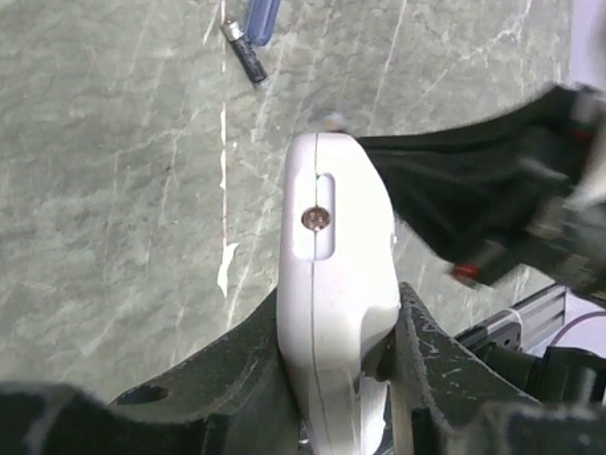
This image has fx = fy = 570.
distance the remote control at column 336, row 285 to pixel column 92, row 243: 22cm
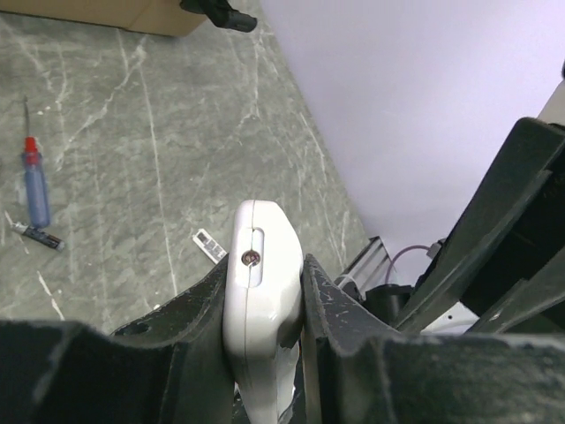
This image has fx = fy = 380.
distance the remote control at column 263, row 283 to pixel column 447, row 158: 71cm
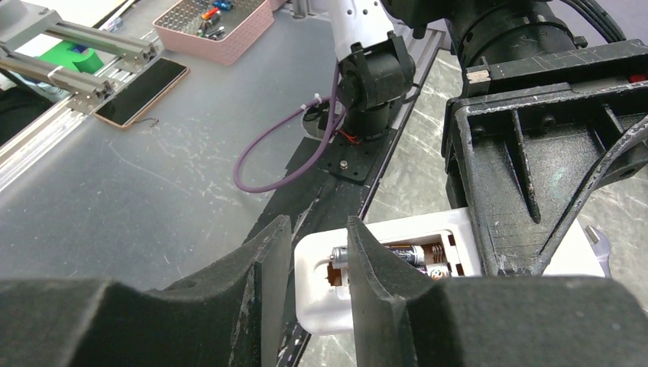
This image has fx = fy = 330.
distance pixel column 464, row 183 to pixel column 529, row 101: 5cm
